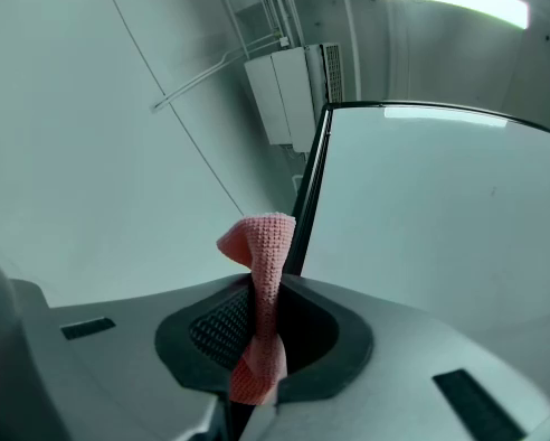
Q1. Less than 20 cm between the lens and point 345,269?
[a] No
[b] Yes
A1. b

Q2. Less than 21 cm between the lens and the cloth @ 263,247?
[a] Yes
[b] No
A2. a

Q3. Less than 140 cm between the lens and point 129,106?
[a] Yes
[b] No
A3. a

Q4. Less than 20 cm between the lens and point 364,256?
[a] No
[b] Yes
A4. b

Q5. Less than 200 cm between the lens and point 164,163?
[a] No
[b] Yes
A5. b

Q6. Less than 180 cm between the lens and point 143,191?
[a] Yes
[b] No
A6. a

